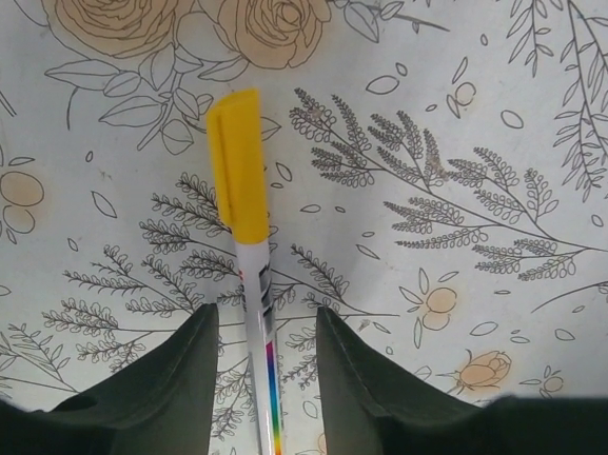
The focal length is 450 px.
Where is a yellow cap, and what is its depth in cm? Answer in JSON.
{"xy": [235, 118], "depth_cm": 11.9}
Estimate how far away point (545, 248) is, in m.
0.15
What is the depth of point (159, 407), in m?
0.07
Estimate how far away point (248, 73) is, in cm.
12.1
